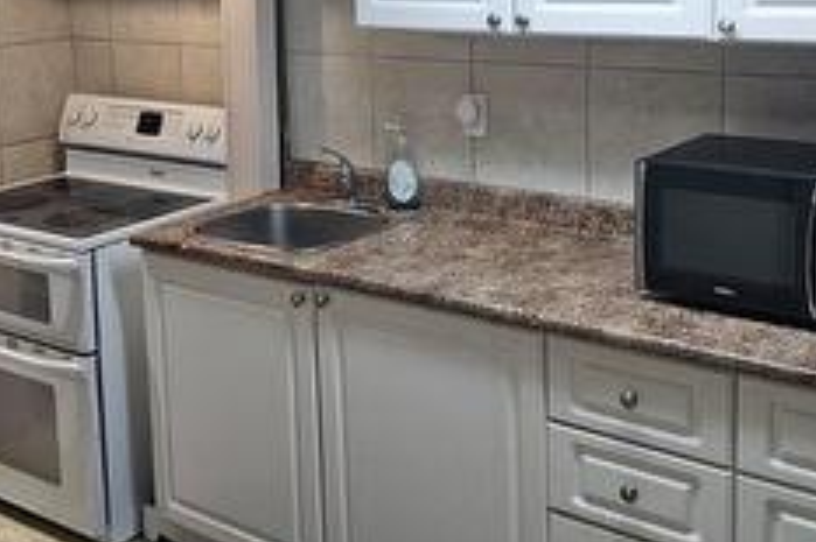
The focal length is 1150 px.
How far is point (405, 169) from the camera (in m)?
3.01
